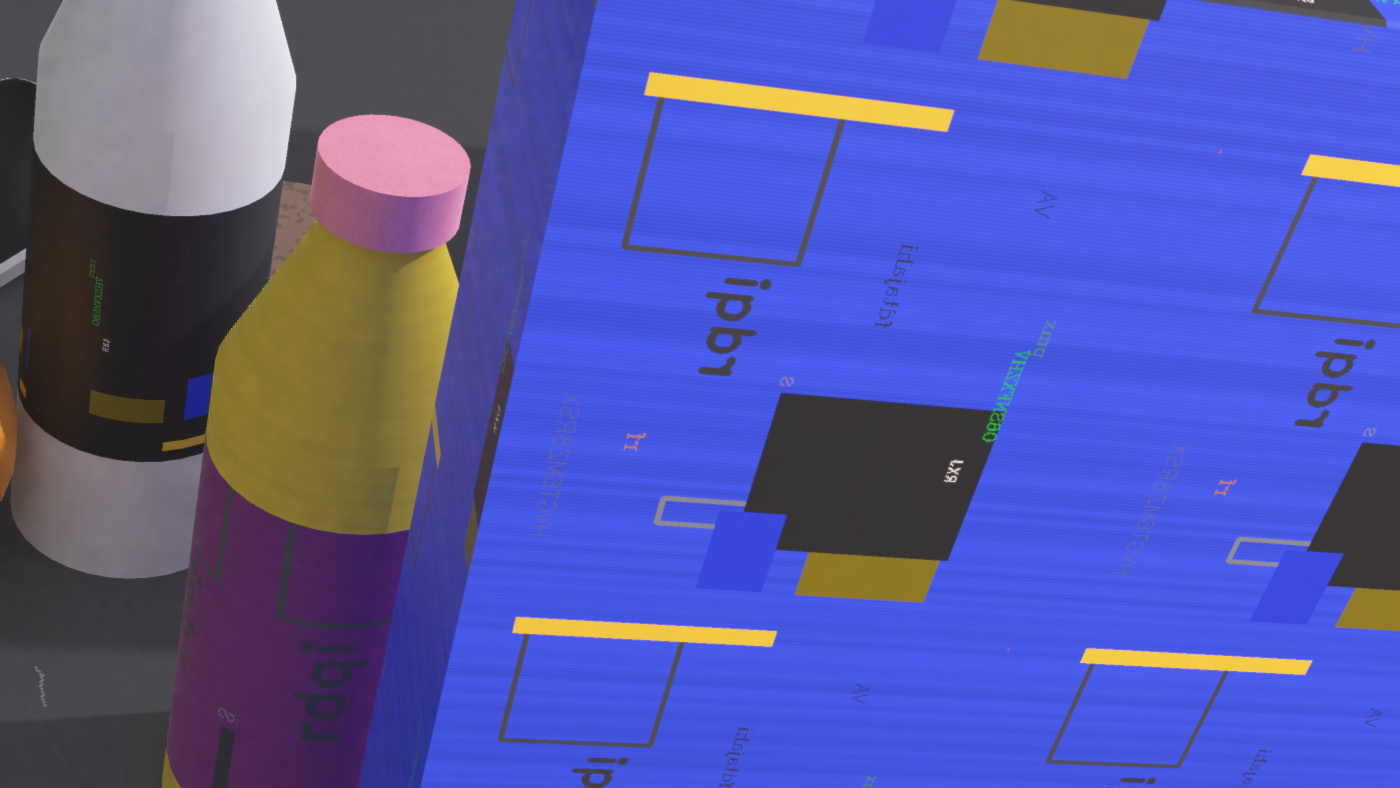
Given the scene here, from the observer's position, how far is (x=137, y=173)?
50.9cm

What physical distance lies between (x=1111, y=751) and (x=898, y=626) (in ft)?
0.186

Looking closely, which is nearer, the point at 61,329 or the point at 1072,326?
the point at 1072,326

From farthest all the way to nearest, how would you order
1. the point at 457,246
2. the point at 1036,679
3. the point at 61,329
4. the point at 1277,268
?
the point at 457,246
the point at 61,329
the point at 1036,679
the point at 1277,268

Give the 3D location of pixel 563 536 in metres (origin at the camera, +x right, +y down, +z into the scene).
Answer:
(-0.021, 0.022, 0.346)

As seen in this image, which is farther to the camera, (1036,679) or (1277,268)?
(1036,679)

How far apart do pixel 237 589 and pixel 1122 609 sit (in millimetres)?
192

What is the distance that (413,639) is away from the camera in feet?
1.301

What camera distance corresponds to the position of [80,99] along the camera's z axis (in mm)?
503

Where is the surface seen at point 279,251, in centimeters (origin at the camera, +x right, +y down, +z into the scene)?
(-13.6, -4.6, 71.2)

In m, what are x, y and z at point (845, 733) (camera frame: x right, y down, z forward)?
(0.025, 0.059, 0.385)

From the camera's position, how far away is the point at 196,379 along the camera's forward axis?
551 millimetres

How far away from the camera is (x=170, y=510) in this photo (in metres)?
0.574

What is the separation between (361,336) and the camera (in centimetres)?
43.6

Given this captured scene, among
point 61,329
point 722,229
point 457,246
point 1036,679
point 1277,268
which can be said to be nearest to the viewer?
point 722,229

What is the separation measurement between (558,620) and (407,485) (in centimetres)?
10.1

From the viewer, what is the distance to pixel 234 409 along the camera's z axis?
0.446 meters

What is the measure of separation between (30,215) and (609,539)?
0.250 m

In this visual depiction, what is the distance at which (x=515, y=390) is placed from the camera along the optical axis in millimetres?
327

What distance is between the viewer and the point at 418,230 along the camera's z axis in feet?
1.402

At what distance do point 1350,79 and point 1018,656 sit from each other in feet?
0.384

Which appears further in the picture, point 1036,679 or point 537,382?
point 1036,679

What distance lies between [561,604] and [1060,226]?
100 mm
